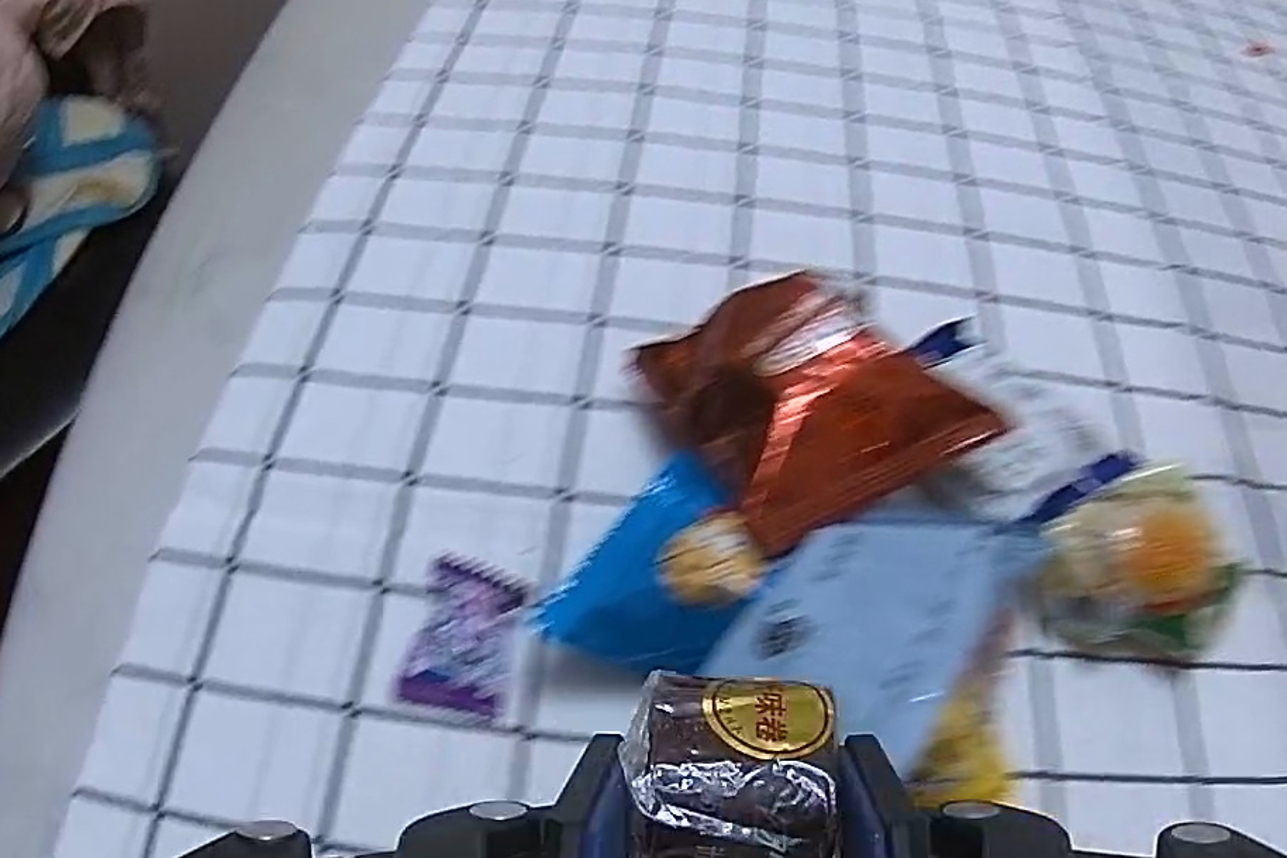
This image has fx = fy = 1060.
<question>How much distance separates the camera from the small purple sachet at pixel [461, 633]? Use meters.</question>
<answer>The small purple sachet at pixel [461, 633] sits about 0.273 m away.</answer>
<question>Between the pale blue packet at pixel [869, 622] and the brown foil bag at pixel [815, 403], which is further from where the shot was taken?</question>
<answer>The brown foil bag is farther.</answer>
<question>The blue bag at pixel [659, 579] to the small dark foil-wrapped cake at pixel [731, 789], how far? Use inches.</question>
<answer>My estimate is 4.9 in.</answer>
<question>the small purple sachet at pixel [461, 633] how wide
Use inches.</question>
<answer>roughly 1.1 in</answer>
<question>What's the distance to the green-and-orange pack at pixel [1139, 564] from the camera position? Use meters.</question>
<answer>Maybe 0.284 m.</answer>
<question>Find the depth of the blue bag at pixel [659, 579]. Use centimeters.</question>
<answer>About 26.1 cm.</answer>
